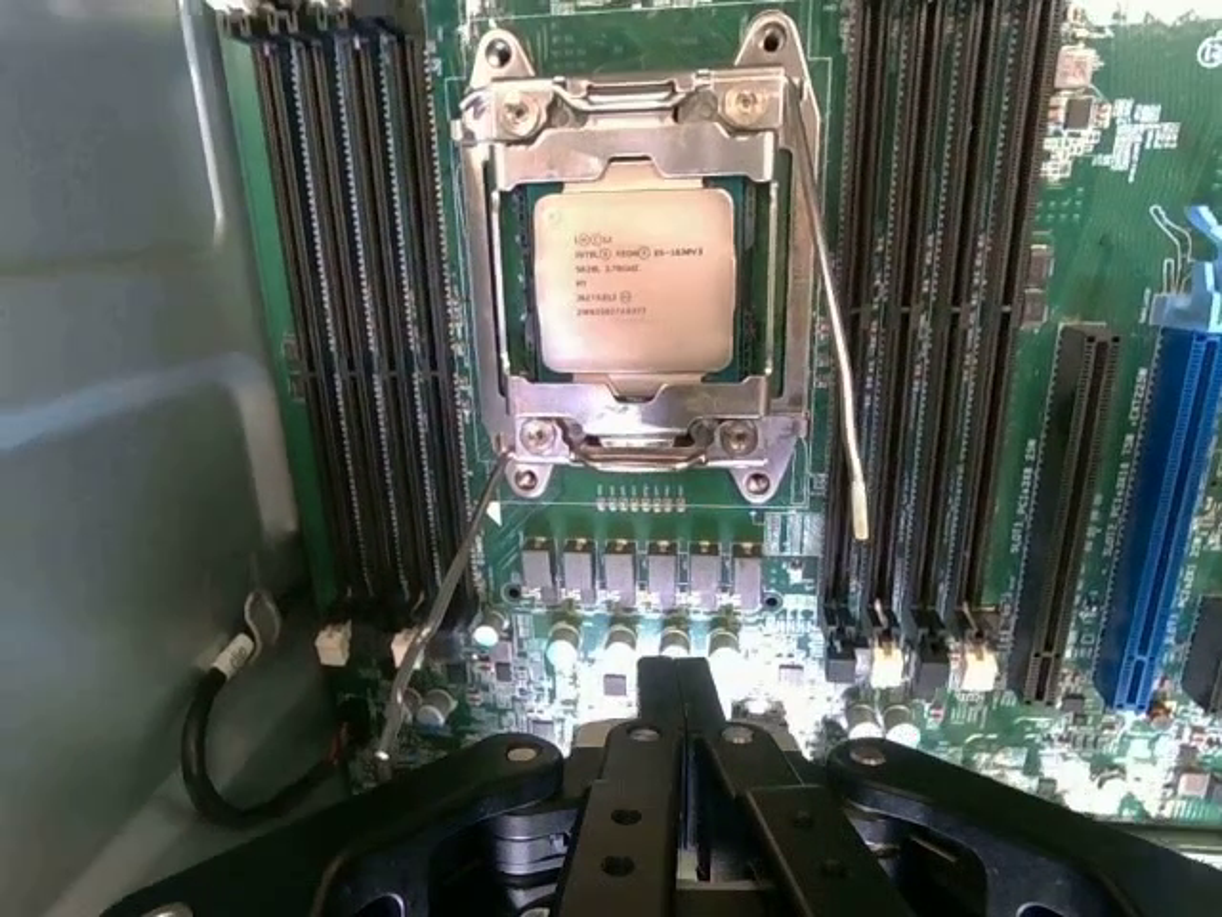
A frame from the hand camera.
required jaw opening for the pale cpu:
1.7 inches
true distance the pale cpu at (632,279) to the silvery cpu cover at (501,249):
1.2 inches
